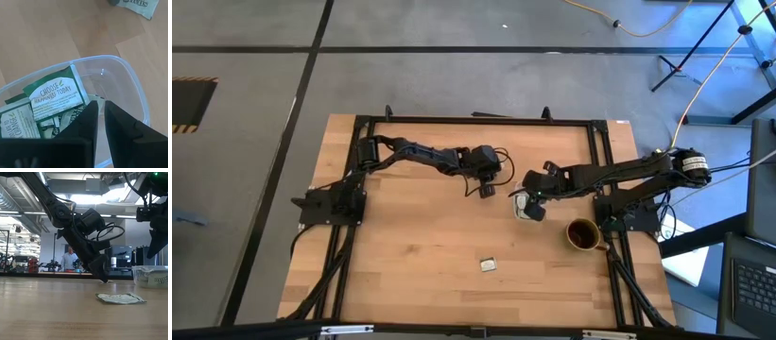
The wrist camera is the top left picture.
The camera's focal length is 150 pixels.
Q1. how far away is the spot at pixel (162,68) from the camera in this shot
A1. 20 cm

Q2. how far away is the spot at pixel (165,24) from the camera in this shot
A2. 21 cm

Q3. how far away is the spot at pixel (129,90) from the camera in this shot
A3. 19 cm

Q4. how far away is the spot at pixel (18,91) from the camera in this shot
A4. 14 cm

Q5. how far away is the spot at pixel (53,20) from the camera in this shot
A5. 19 cm

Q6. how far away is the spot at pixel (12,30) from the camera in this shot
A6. 18 cm

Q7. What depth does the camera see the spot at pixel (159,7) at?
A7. 21 cm

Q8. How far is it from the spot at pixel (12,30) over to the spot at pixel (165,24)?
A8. 20 cm

